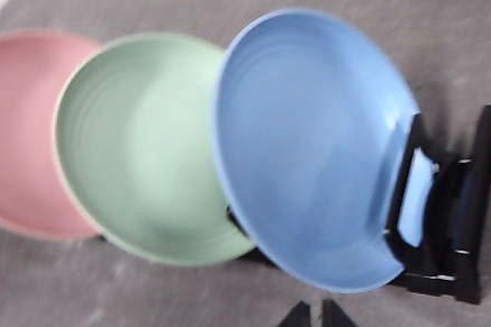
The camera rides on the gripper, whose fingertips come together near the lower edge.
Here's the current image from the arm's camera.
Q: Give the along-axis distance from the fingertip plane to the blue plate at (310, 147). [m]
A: 0.248
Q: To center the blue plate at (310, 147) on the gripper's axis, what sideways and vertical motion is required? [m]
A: left by 0.002, down by 0.027
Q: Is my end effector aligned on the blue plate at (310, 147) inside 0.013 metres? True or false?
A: false
